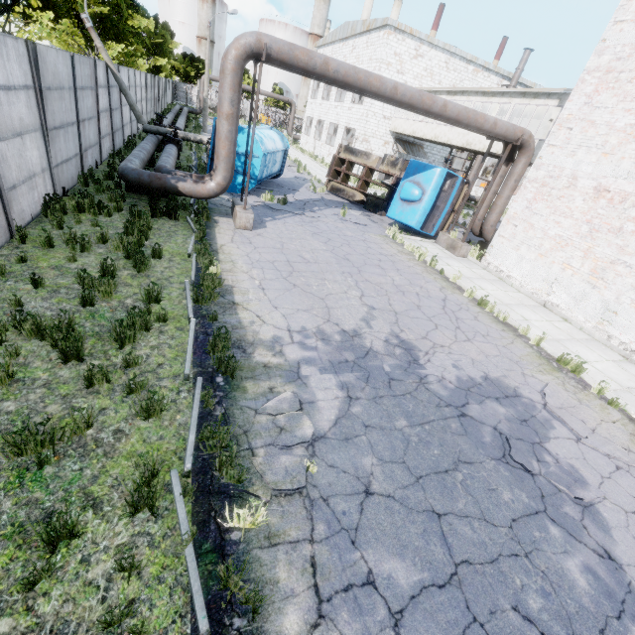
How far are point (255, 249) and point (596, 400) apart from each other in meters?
9.44

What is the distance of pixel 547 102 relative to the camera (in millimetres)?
15828

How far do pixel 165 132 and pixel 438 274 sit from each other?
14.8m

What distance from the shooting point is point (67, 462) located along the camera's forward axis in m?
3.50

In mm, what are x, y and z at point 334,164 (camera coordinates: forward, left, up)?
(19609, -1072, 9468)

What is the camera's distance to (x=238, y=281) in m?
7.88

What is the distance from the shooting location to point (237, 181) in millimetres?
14586

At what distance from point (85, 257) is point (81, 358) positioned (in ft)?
12.0

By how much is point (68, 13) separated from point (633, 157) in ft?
108

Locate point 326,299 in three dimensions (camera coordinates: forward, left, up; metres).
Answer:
(8.18, -0.24, 0.47)

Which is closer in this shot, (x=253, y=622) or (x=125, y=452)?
(x=253, y=622)

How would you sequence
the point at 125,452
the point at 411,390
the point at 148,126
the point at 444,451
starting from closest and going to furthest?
the point at 125,452, the point at 444,451, the point at 411,390, the point at 148,126

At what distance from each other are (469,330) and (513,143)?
29.7 feet

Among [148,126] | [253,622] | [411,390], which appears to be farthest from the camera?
[148,126]

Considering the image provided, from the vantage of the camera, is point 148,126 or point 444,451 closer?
point 444,451

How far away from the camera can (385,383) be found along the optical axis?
5902 mm

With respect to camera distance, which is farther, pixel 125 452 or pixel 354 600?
pixel 125 452

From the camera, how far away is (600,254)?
1026 cm

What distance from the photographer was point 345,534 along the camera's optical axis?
3551mm

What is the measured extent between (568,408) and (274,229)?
10050mm

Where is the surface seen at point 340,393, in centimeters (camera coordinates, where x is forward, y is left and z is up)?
(541, -40, -129)

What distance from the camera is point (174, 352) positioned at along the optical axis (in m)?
5.29

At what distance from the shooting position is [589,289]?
1052 cm
